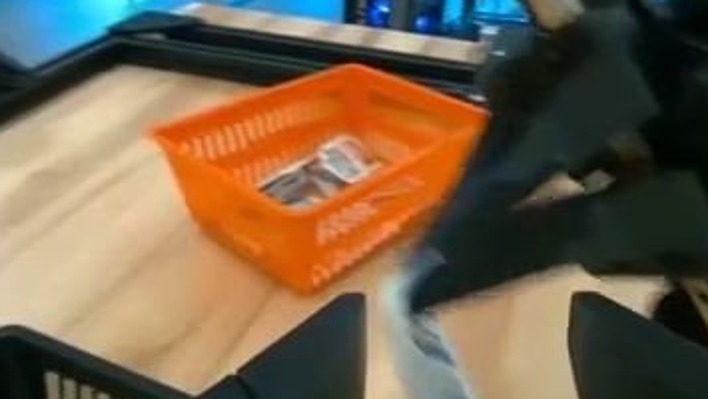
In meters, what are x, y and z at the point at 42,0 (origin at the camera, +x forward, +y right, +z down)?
(3.664, -1.669, -1.071)

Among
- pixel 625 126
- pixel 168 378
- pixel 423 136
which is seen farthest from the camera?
pixel 423 136

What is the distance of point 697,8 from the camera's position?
151 mm

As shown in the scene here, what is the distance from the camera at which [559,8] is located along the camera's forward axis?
0.17 meters

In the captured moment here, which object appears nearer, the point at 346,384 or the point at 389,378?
the point at 346,384

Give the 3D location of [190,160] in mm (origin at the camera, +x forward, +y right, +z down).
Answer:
(323, -78, -19)

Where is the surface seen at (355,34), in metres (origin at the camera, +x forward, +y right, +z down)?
(0.688, 0.004, -0.173)

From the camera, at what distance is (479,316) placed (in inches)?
12.21

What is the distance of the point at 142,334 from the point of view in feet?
0.98

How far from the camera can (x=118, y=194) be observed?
0.40 m

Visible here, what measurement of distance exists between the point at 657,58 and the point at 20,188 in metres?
0.37

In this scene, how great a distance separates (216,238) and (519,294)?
0.537 ft

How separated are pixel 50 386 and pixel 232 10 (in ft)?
1.88

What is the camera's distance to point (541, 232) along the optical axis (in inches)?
6.21

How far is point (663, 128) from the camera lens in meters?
0.16

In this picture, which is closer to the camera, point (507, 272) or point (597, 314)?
point (597, 314)

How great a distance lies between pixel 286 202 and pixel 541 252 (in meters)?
0.22

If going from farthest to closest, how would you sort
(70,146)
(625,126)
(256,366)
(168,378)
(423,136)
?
(70,146) > (423,136) > (168,378) > (625,126) > (256,366)

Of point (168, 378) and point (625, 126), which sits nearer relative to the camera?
point (625, 126)

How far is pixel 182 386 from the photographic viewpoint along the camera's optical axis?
0.27m

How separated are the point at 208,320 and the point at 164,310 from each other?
0.91 inches

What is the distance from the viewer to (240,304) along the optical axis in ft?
1.04

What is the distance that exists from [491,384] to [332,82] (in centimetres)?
23.2
